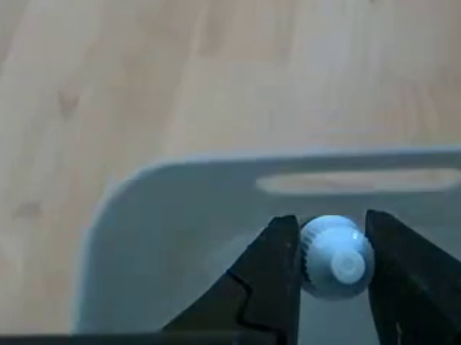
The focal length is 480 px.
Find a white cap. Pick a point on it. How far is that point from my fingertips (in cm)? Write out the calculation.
Where the fingertips would meet: pixel (327, 227), depth ≈ 11.0 cm
White cap: pixel (336, 248), depth ≈ 9.0 cm
Forward = object depth − fingertip depth = 9.0 − 11.0 = -2.0 cm
Right of the fingertips ≈ 0.0 cm
Down from the fingertips ≈ 0.1 cm
Total distance = √(forward² + right² + down²) = √((-2.0)² + 0.0² + 0.1²) = 2.0 cm
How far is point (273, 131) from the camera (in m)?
0.201
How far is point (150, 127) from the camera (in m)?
0.209
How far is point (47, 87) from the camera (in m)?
0.223
